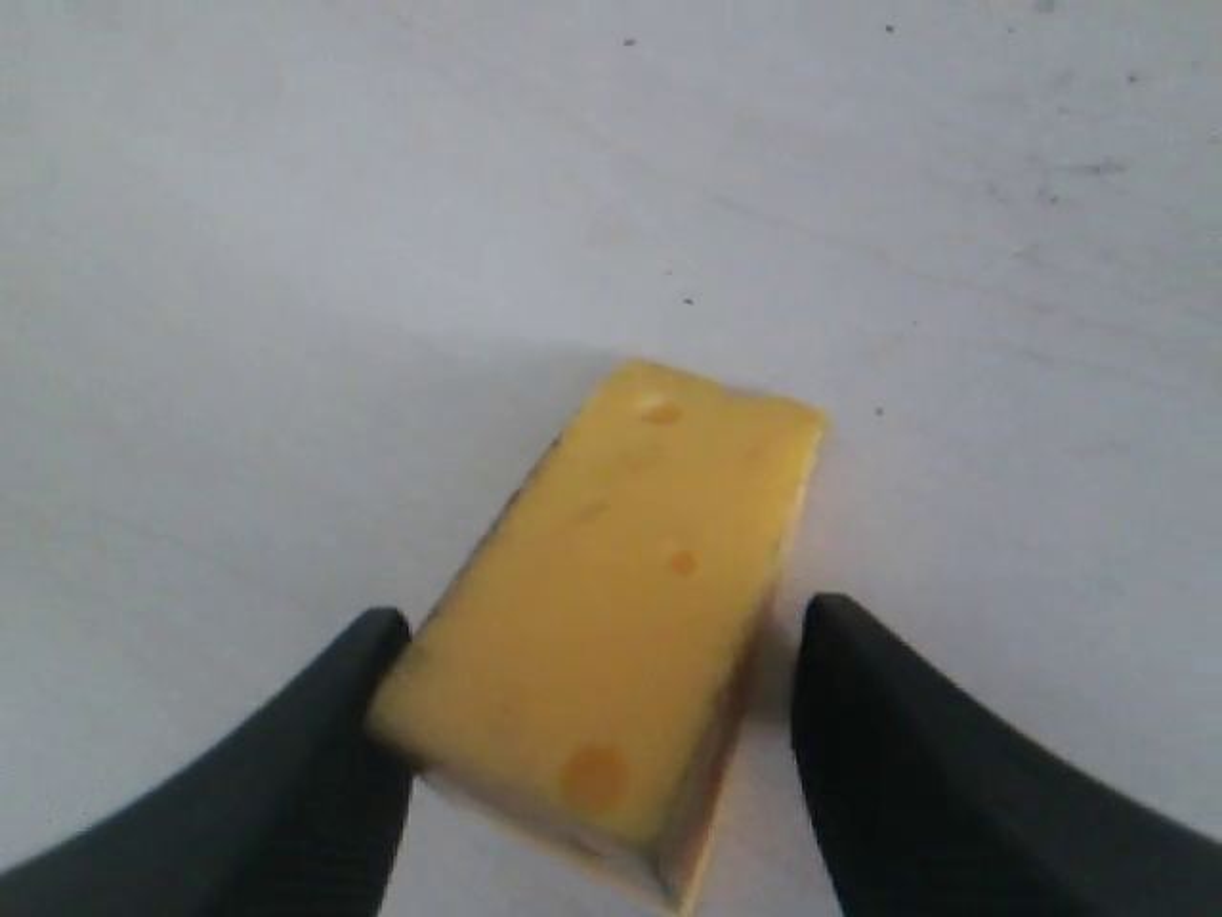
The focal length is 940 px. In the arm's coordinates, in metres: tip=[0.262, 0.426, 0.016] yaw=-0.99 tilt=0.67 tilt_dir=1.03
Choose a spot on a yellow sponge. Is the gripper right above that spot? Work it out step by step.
Yellow sponge: pixel (613, 614)
Spot straight below the gripper: (603, 670)
Error right in the picture ≈ 0.007 m
Error up in the picture ≈ 0.006 m
Picture right, in the arm's axes = (cos(yaw), sin(yaw)) = (cos(-0.99), sin(-0.99)) = (0.549, -0.836)
Picture up, in the arm's axes = (-sin(yaw), cos(yaw)) = (0.836, 0.549)
Move = error right · picture right + error up · picture up = 0.007 · (0.549, -0.836) + 0.006 · (0.836, 0.549) = (0.009, -0.003) m
Target = tip + move = (0.262, 0.426) + (0.009, -0.003) = (0.271, 0.423) m
Distance to move = √(0.009² + (-0.003)²) = 0.009 m
Lined up (within 0.02 m)? 0.009 < 0.02, so yes
